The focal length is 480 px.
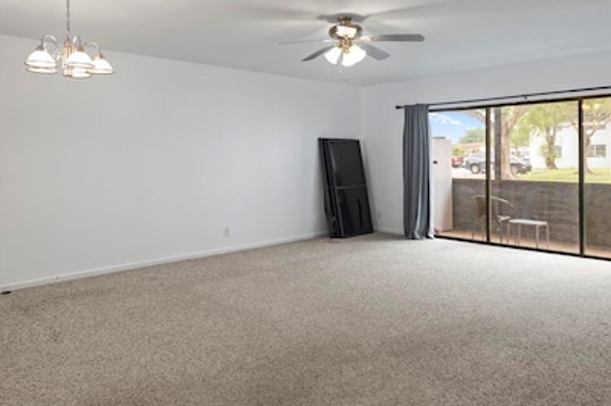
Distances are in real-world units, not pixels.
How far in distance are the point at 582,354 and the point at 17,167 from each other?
505 cm

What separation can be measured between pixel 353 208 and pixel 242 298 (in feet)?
12.2

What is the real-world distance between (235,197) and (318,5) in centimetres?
342

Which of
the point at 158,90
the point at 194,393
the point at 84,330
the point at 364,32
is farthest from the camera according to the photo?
the point at 158,90

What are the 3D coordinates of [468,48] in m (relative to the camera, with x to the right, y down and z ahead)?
(1.81, -1.74, 5.29)

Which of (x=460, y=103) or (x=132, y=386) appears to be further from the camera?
(x=460, y=103)

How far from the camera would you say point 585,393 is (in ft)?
9.21

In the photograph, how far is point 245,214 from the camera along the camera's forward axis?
6687mm

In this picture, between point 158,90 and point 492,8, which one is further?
point 158,90

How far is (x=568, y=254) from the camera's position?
637cm

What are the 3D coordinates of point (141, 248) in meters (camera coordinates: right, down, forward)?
(-1.95, 0.52, 5.64)

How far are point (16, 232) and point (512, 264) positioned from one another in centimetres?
546

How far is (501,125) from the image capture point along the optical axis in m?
6.89

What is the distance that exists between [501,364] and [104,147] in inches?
172

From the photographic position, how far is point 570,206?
6427mm

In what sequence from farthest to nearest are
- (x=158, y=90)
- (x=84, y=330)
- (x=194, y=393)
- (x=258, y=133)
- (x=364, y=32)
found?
1. (x=258, y=133)
2. (x=158, y=90)
3. (x=364, y=32)
4. (x=84, y=330)
5. (x=194, y=393)

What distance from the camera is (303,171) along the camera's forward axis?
24.3ft

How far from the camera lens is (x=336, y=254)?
642 cm

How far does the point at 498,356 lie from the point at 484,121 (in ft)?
15.0

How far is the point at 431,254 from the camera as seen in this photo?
6.43 meters

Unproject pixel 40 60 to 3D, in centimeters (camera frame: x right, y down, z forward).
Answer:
(-175, -94, 300)

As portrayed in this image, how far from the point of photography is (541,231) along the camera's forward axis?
6730mm

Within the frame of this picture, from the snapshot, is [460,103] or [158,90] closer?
[158,90]
